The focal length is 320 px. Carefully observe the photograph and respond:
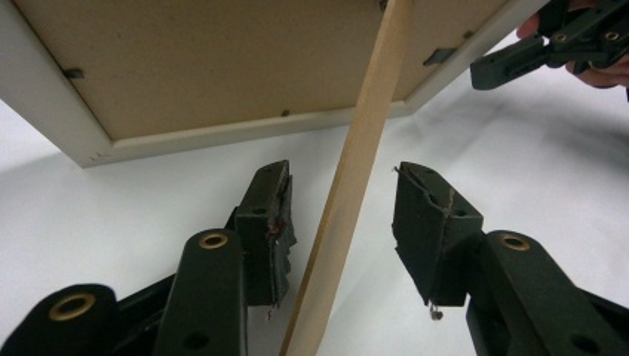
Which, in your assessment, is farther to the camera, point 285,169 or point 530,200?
point 530,200

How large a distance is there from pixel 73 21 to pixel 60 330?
10.6 centimetres

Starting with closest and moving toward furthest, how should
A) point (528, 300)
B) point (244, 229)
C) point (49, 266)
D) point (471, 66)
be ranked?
point (528, 300), point (244, 229), point (49, 266), point (471, 66)

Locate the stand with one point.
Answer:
(349, 206)

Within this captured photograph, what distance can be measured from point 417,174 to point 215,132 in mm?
152

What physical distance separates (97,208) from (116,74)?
8.7 cm

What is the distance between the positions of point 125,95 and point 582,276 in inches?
11.68

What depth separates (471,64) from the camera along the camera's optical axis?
8.23 inches

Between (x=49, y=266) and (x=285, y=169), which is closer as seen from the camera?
(x=285, y=169)

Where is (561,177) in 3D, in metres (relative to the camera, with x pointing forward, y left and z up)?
(0.272, -0.210, 0.001)

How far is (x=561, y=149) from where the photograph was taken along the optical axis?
0.295 meters

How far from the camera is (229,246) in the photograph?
6.9 cm

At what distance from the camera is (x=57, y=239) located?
0.560 feet

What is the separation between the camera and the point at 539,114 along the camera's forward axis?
322 mm

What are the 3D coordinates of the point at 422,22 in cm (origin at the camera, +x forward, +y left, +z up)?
(16.6, -5.5, 8.0)

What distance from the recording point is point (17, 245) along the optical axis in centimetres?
16.6

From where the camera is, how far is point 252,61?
0.519 ft

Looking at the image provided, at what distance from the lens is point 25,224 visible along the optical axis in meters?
0.172
